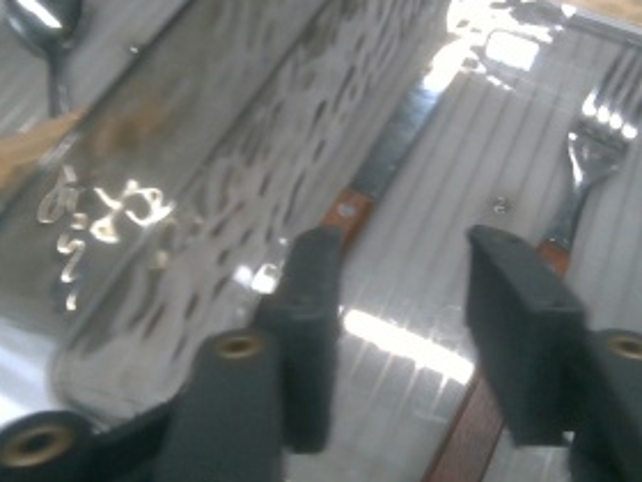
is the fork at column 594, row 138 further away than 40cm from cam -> nope
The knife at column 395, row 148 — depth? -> That's 21.6cm.
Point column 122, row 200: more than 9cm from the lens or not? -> yep
